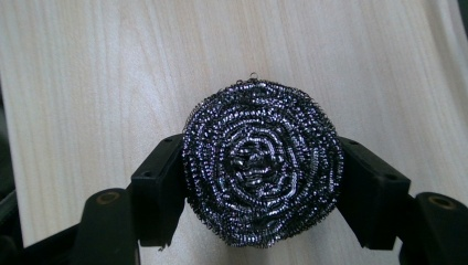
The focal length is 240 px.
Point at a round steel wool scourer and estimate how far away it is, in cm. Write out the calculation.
Location: (262, 152)
Edges: (187, 198), (332, 125)
Size in pixels = √((332 − 187)² + (198 − 125)²) = 162 px
Physical size ≈ 4.8 cm
Depth = focal length × physical size ÷ size in pixels = 240 × 4.8 ÷ 162 = 7.1 cm
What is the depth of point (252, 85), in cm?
7.1
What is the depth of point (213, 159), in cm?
6.7
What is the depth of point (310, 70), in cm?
12.0
